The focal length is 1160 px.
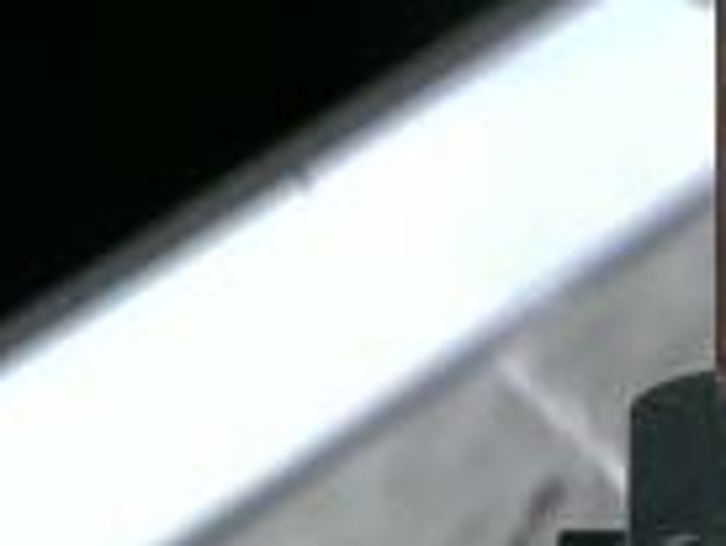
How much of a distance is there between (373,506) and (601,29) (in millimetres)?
198

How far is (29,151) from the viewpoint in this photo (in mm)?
896

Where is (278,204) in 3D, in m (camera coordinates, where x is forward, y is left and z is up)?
(0.320, 0.020, 0.018)

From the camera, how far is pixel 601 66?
1.039 ft

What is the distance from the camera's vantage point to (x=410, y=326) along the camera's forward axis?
0.902 feet

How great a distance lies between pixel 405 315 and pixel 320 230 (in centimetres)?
4.1

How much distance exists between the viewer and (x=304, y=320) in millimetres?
288

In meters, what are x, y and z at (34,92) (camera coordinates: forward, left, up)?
(0.883, 0.217, 0.121)

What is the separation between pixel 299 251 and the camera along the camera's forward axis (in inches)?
11.98

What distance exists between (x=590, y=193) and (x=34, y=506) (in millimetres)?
147

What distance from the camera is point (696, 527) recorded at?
73 mm

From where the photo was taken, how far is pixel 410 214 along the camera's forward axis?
30.1 cm

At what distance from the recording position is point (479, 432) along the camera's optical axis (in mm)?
176

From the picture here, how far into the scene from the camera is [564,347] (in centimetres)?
17.6

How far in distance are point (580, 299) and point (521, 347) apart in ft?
0.038

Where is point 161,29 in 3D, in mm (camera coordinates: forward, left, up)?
(929, 140, 178)

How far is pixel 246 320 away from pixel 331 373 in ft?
0.101

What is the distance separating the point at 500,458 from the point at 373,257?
11.9 cm
